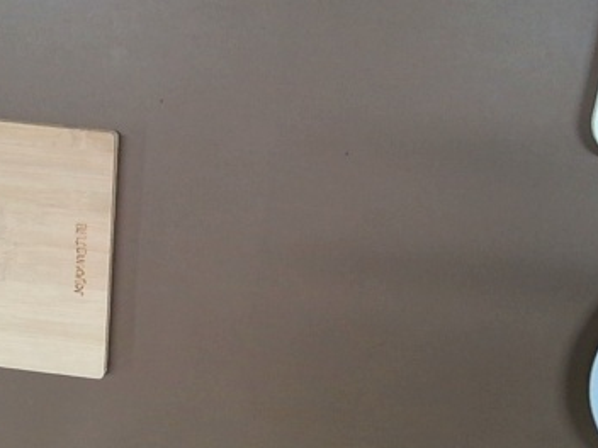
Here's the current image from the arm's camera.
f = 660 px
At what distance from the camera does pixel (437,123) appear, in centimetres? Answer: 58.4 cm
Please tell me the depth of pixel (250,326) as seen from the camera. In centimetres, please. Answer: 62.2 cm
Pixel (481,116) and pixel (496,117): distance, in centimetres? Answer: 1.3 cm
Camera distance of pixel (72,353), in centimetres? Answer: 60.6 cm
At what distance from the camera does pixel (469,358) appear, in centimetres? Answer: 64.5 cm
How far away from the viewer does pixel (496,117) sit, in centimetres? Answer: 58.6 cm
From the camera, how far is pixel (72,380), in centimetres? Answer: 62.6 cm
